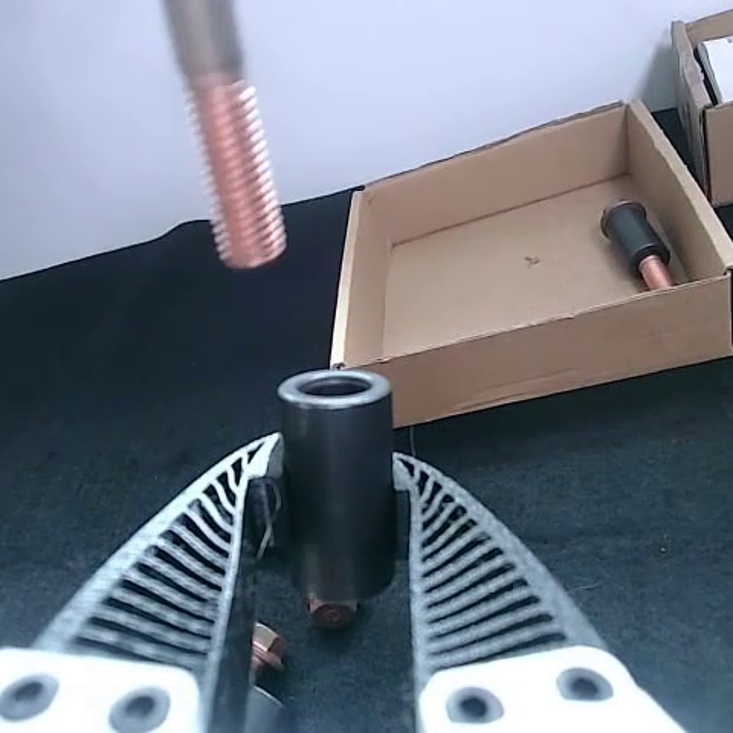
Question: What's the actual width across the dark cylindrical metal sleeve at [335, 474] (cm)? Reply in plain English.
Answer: The real width of the dark cylindrical metal sleeve at [335, 474] is roughly 2.0 cm.

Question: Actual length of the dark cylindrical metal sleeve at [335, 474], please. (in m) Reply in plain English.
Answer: The real-world length of the dark cylindrical metal sleeve at [335, 474] comes to approximately 0.043 m.

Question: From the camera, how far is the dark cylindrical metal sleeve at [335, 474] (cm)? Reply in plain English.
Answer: In camera coordinates, the dark cylindrical metal sleeve at [335, 474] has a depth of 12.1 cm.

